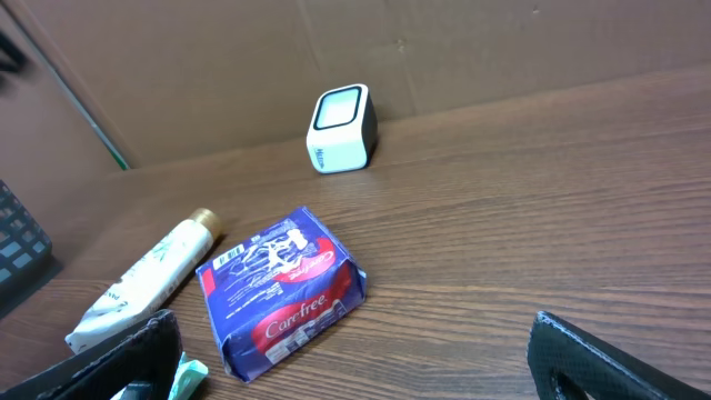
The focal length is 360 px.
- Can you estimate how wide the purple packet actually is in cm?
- 12.3 cm.
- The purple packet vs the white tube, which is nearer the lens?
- The purple packet.
